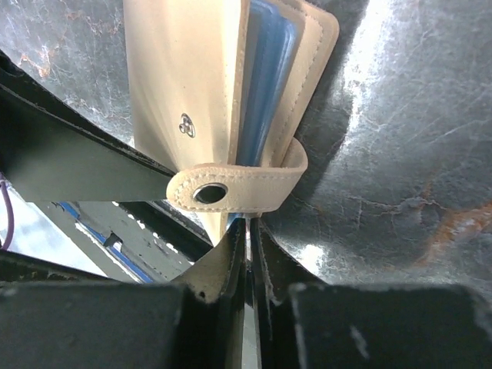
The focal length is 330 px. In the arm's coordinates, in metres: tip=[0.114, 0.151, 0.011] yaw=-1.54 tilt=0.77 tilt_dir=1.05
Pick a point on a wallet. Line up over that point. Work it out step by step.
Wallet: pixel (227, 57)
Where the gripper would land: (254, 219)
Offset right in the picture ≈ 0.002 m
Offset up in the picture ≈ 0.073 m
Picture right, in the arm's axes = (cos(yaw), sin(yaw)) = (cos(-1.54), sin(-1.54)) = (0.031, -1.000)
Picture up, in the arm's axes = (-sin(yaw), cos(yaw)) = (1.000, 0.031)
Move = offset right · picture right + offset up · picture up = 0.002 · (0.031, -1.000) + 0.073 · (1.000, 0.031) = (0.073, 0.000) m
New position = tip + move = (0.114, 0.151) + (0.073, 0.000) = (0.187, 0.151) m
Distance to move = √(0.073² + 0.000²) = 0.073 m
Lined up to begin with (within 0.02 m)? 0.073 ≥ 0.02, so no
